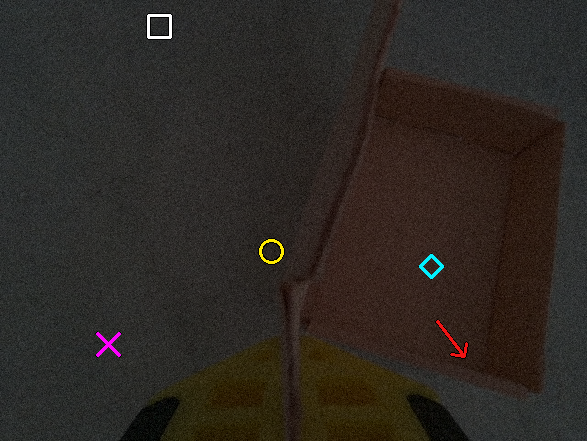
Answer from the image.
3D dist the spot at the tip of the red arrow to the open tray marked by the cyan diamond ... 0.051 m.
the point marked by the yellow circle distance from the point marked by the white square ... 0.160 m.
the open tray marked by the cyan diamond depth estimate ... 0.208 m.
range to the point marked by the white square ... 0.228 m.
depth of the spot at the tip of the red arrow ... 0.194 m.
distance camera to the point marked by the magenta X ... 0.180 m.
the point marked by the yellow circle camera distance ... 0.209 m.
